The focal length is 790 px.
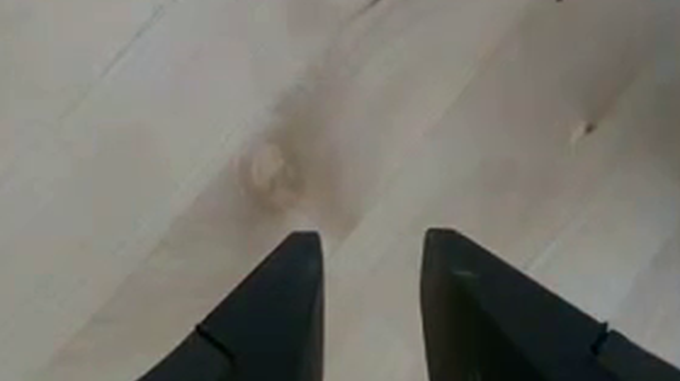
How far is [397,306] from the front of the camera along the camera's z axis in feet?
0.89

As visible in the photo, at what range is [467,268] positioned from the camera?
0.305 feet

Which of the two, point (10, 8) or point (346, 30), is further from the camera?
point (346, 30)

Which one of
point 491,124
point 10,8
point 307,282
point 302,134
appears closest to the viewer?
point 307,282

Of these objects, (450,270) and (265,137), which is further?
(265,137)

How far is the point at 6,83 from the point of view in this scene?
235 millimetres

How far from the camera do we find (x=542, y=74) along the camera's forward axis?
11.35 inches

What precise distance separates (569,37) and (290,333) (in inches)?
9.60

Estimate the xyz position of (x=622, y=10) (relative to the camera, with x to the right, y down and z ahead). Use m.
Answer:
(0.106, -0.068, 0.298)

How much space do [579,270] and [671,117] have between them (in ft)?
0.23

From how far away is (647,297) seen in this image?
301 millimetres

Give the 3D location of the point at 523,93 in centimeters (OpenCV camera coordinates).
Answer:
(6.6, -3.5, 28.6)

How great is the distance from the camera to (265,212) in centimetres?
25.9

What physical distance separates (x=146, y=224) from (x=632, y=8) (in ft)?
0.64

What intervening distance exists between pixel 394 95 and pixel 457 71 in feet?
0.08

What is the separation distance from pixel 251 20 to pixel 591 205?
0.14 m

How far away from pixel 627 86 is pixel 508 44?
0.166 feet

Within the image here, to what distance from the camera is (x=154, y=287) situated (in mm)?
248

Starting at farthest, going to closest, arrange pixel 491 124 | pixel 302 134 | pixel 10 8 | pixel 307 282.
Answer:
pixel 491 124 → pixel 302 134 → pixel 10 8 → pixel 307 282

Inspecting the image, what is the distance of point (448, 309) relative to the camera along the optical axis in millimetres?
84

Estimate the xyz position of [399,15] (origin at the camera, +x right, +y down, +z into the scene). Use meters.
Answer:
(0.020, -0.061, 0.272)

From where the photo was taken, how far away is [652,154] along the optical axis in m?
0.30

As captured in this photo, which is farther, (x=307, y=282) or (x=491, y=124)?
(x=491, y=124)
